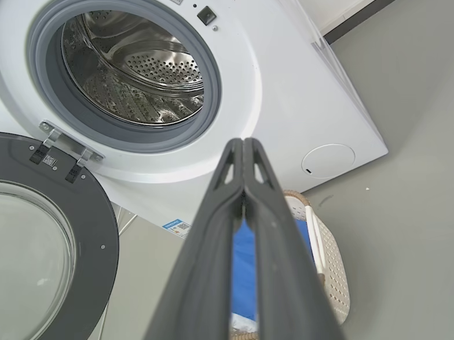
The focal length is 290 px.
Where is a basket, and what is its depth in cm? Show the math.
Pixel: (322, 239)
Endpoints: (299, 192), (349, 311)
Size in the image = √((349 − 299)² + (311 − 192)²) = 129 px
Actual size ≈ 22.0 cm
Depth = focal length × actual size ÷ size in the image = 290 × 22.0 ÷ 129 = 49.5 cm
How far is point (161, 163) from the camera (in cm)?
65.9
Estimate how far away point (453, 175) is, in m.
0.53
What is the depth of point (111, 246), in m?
0.61
